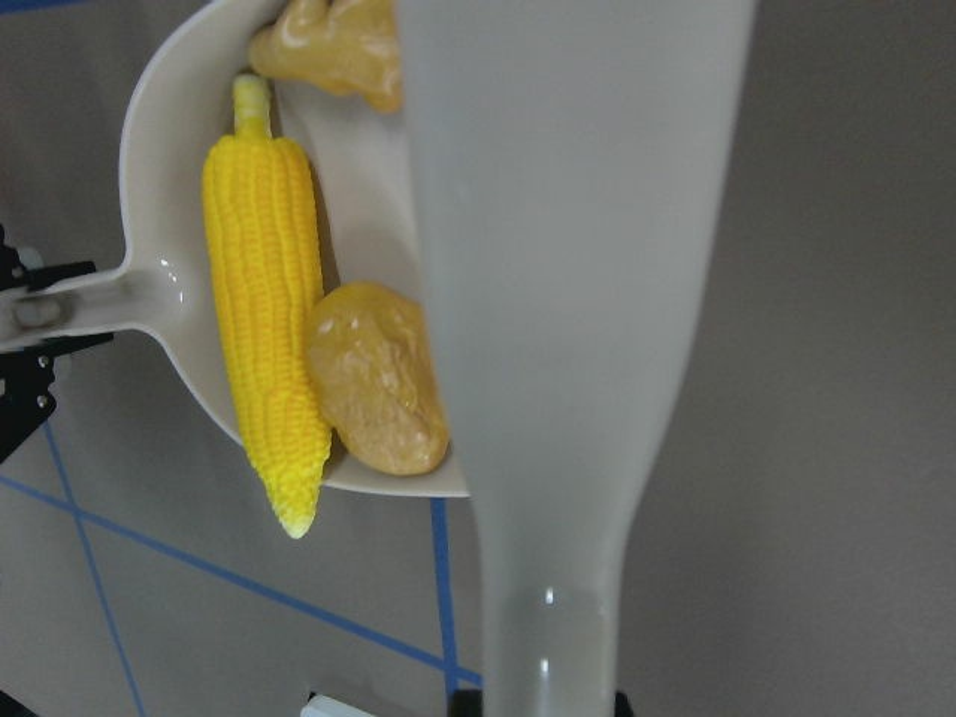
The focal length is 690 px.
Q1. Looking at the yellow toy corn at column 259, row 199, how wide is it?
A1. 4.4 cm

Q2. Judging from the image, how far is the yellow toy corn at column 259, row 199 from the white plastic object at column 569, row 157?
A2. 22.6 cm

